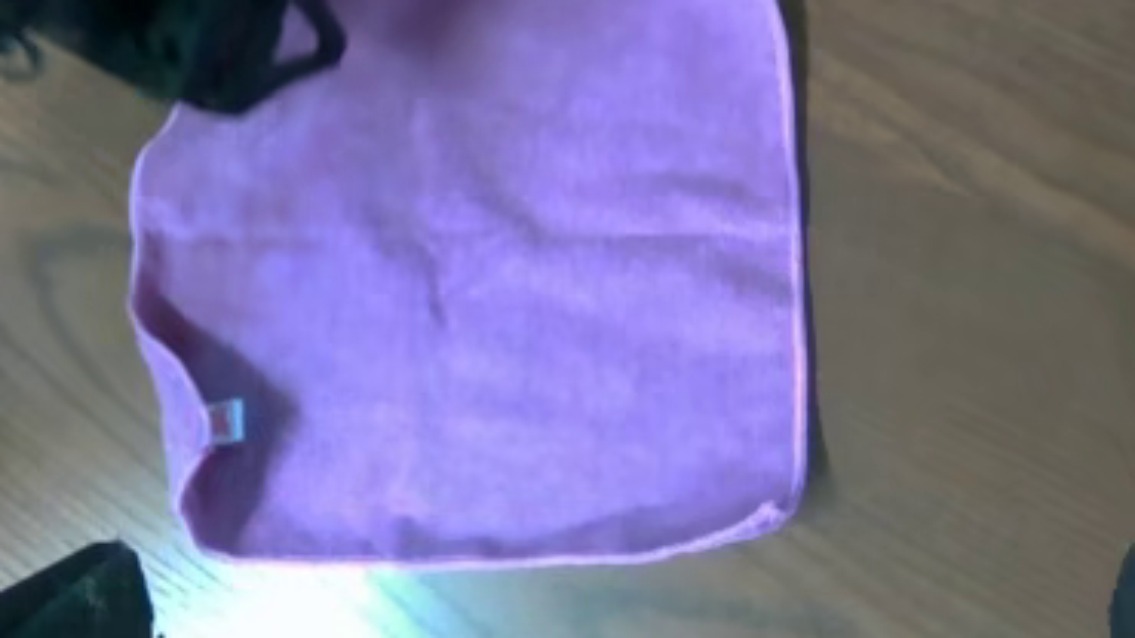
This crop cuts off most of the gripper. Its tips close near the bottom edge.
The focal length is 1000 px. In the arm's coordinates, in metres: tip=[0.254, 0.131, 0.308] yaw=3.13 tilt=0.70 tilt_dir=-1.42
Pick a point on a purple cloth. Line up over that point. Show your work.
Purple cloth: at (464, 274)
Where the gripper would land: (718, 543)
Error right in the picture ≈ -0.109 m
Error up in the picture ≈ 0.113 m
Picture right, in the arm's axes = (cos(yaw), sin(yaw)) = (cos(3.13), sin(3.13)) = (-1.000, 0.012)
Picture up, in the arm's axes = (-sin(yaw), cos(yaw)) = (-0.012, -1.000)
Move = error right × picture right + error up × picture up = -0.109 × (-1.000, 0.012) + 0.113 × (-0.012, -1.000) = (0.108, -0.114) m
Target = tip + move = (0.254, 0.131) + (0.108, -0.114) = (0.362, 0.017) m
Distance to move = √(0.108² + (-0.114)²) = 0.157 m
Already lined up (within 0.02 m)? 0.157 ≥ 0.02, so no
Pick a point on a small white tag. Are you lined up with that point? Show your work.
Small white tag: at (228, 412)
Where the gripper would land: (718, 543)
Error right in the picture ≈ -0.214 m
Error up in the picture ≈ 0.052 m
Picture right, in the arm's axes = (cos(yaw), sin(yaw)) = (cos(3.13), sin(3.13)) = (-1.000, 0.012)
Picture up, in the arm's axes = (-sin(yaw), cos(yaw)) = (-0.012, -1.000)
Move = error right × picture right + error up × picture up = -0.214 × (-1.000, 0.012) + 0.052 × (-0.012, -1.000) = (0.213, -0.055) m
Target = tip + move = (0.254, 0.131) + (0.213, -0.055) = (0.467, 0.076) m
Distance to move = √(0.213² + (-0.055)²) = 0.220 m
Lined up (within 0.02 m)? 0.220 ≥ 0.02, so no
